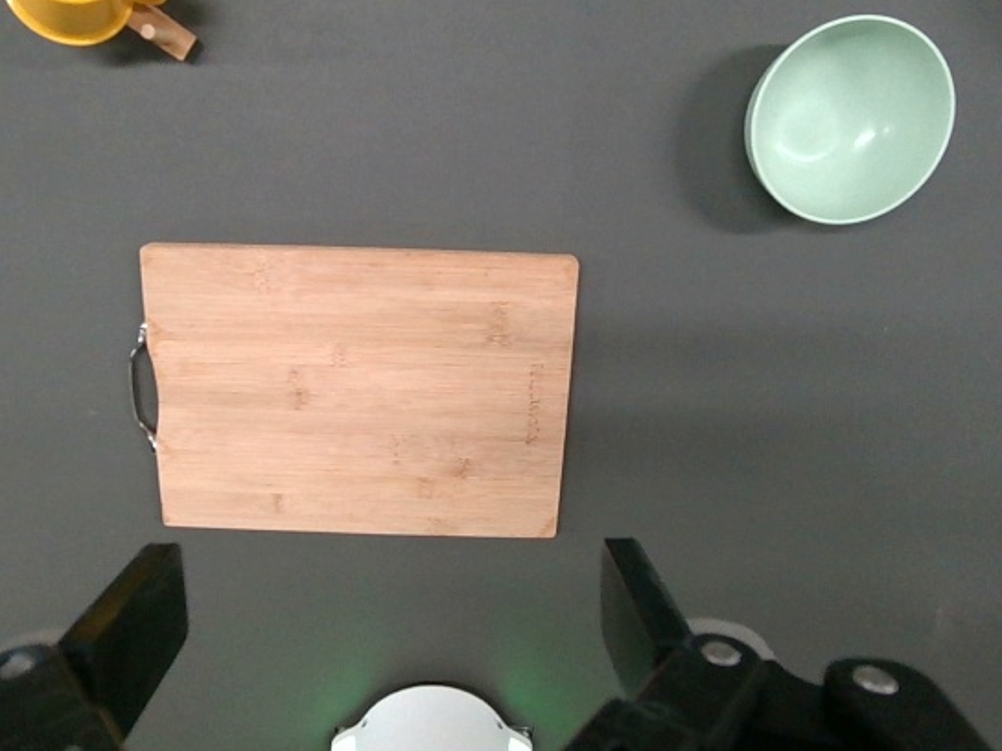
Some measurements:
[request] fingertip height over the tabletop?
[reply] The drop is 399 millimeters.
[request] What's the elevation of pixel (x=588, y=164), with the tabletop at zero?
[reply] It's 0 millimeters up.
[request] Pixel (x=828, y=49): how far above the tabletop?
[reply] Its height is 25 millimeters.
